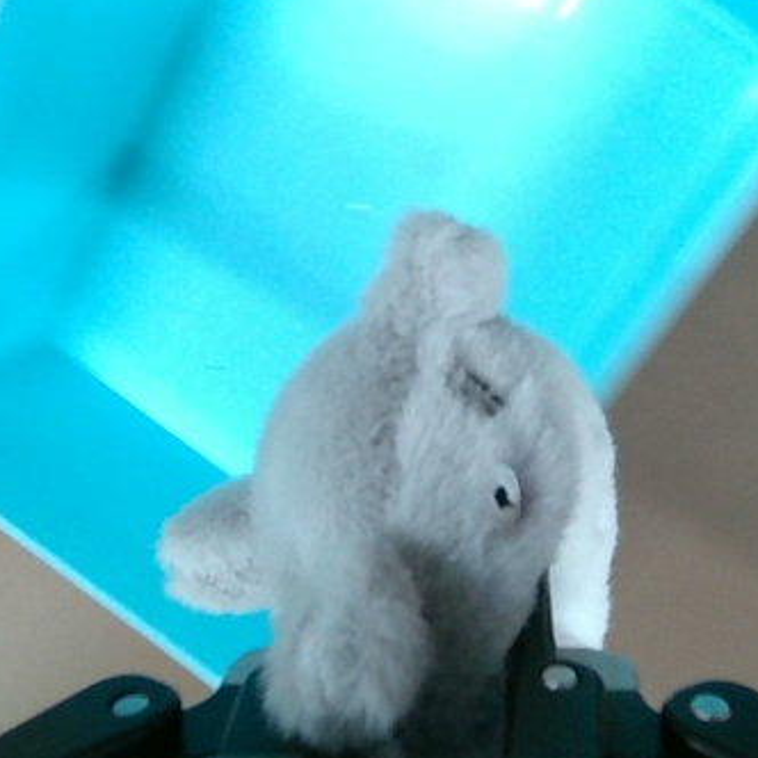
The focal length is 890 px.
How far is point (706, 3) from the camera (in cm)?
33.4
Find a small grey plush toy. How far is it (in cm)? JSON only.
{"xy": [434, 464], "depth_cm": 12.2}
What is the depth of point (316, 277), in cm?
40.1
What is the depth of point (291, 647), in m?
0.113
